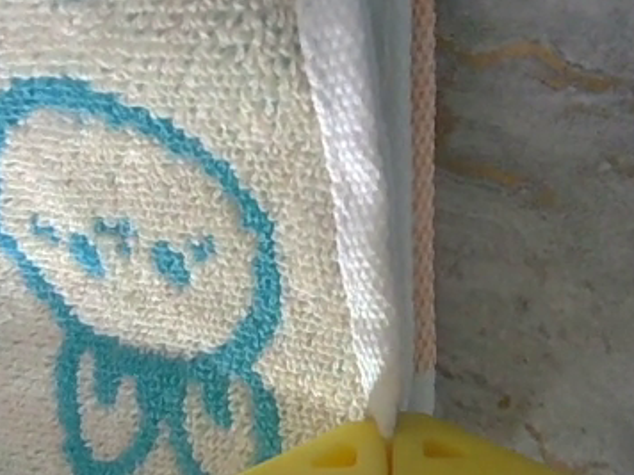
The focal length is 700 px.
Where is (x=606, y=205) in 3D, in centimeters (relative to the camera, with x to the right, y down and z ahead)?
(3.7, -0.4, 8.5)

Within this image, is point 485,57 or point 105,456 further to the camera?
point 105,456

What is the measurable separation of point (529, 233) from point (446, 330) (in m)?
0.019

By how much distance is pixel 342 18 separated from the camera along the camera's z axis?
0.254ft

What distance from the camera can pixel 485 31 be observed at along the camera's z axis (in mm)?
86

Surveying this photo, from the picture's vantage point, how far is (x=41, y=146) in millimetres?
109

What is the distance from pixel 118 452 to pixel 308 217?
0.174 feet

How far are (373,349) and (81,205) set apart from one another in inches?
2.00

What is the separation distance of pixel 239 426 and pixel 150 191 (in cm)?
3.8

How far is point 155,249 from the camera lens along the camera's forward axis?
0.106 metres

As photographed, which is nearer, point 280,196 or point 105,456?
point 280,196

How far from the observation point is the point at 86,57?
10.0 cm

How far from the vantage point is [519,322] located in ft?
0.310

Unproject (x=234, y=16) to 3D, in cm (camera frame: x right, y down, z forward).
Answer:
(-1.1, -2.8, 8.9)

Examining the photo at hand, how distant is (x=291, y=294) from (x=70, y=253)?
0.039 meters

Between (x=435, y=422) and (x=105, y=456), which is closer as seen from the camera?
(x=435, y=422)

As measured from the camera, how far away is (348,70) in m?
0.079

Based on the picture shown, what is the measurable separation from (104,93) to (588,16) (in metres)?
0.067

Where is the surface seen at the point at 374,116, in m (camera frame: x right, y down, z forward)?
(0.007, -0.014, 0.080)

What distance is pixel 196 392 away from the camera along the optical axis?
11.1 cm

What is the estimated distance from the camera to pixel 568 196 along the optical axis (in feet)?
0.285
